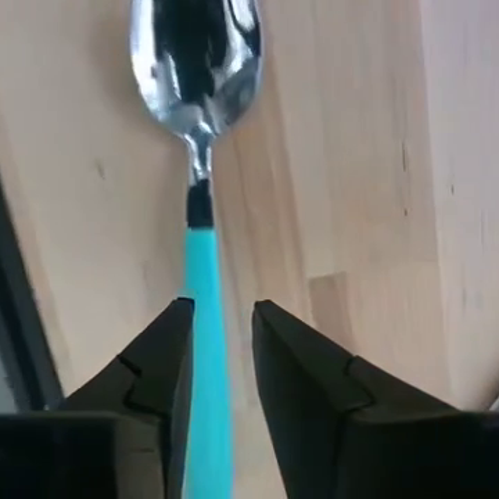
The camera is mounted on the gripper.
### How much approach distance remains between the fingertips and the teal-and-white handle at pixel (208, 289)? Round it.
approximately 5 centimeters

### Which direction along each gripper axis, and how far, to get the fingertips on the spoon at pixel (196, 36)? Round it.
left: 1 centimeter, up: 7 centimeters and forward: 5 centimeters

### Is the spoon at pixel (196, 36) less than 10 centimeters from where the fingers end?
yes

